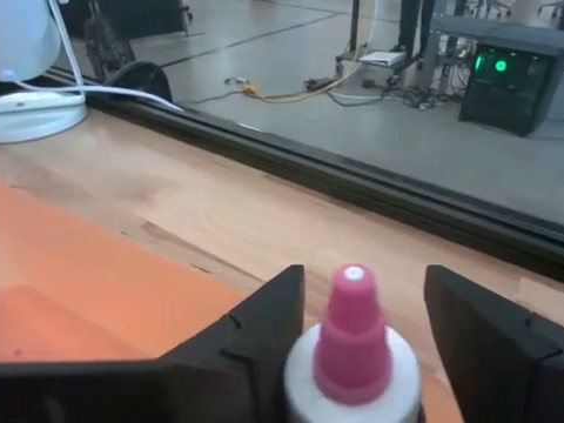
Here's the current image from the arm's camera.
The depth of the pink cap seen at 351,341 is 6.5 centimetres.
The arm's lateral step to align the jaws with the pink cap seen at 351,341 is 0.6 centimetres to the left.
